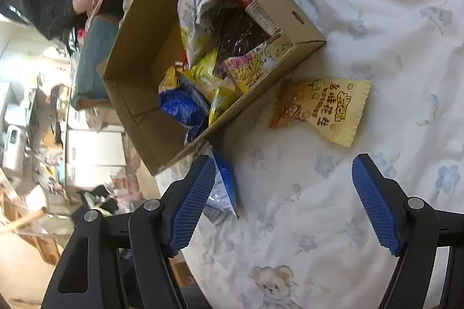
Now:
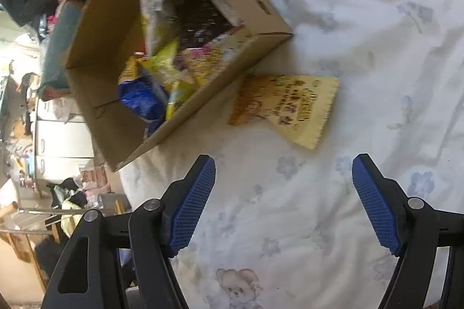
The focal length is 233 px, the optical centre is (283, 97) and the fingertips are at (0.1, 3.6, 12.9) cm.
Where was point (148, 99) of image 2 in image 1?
[189, 106]
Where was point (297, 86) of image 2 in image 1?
[332, 90]
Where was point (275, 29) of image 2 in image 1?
[311, 37]
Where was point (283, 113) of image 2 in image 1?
[321, 115]
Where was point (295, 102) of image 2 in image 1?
[332, 104]
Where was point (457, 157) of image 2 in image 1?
out of view
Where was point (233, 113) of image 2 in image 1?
[273, 117]
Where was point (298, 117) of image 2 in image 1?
[335, 118]
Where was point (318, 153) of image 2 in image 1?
[353, 151]
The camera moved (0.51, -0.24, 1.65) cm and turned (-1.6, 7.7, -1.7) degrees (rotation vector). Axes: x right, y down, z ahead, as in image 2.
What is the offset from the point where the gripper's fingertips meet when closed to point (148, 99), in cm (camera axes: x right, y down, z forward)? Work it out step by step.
In image 1: (189, 106)
Lens distortion: too large to triangulate
Estimated depth ~ 25.1 cm
Right of the camera ~ -16.6 cm
Down from the camera ~ 0.2 cm
From the fingertips = (right, down, depth) - fingertips = (-16.6, 0.2, 25.1) - (0.1, 3.6, 12.9) = (-16.7, -3.4, 12.2) cm
Would closing now pinch that exact spot? no
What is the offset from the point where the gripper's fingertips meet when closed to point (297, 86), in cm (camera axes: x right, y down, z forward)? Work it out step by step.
In image 1: (332, 90)
Lens distortion: small
With the camera's turn undone = (332, 90) rotated by (1.6, -7.7, 1.7) degrees = (300, 85)
Shift in x = 300 - 297 = 3 px, too small to triangulate
Estimated depth ~ 19.3 cm
Right of the camera = (x - centre x) * depth / focal length = (297 - 283) * 19.3 / 233 = 1.2 cm
Down from the camera = (y - centre y) * depth / focal length = (86 - 97) * 19.3 / 233 = -0.9 cm
From the fingertips = (right, down, depth) - fingertips = (1.2, -0.9, 19.3) - (0.1, 3.6, 12.9) = (1.1, -4.5, 6.4) cm
Would closing now pinch that exact spot? no
